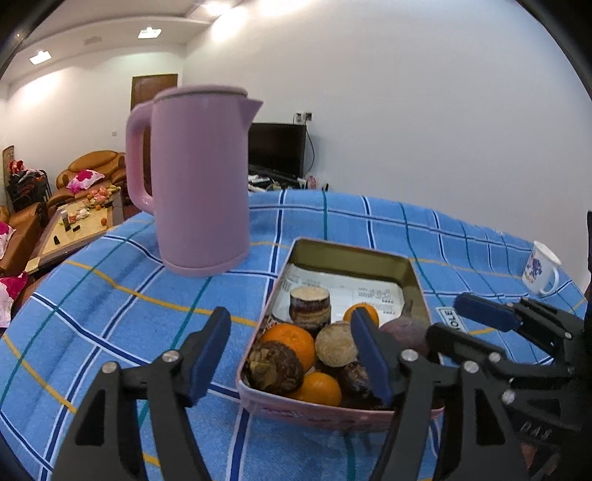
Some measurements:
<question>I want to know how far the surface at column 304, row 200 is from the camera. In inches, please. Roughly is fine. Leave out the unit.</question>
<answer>15</answer>
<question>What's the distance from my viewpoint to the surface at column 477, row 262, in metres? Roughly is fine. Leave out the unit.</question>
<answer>0.35</answer>
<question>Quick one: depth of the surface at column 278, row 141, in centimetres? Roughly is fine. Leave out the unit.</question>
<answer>173</answer>
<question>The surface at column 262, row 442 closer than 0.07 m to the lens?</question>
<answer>No</answer>
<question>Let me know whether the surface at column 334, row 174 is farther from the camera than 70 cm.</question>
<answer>Yes</answer>
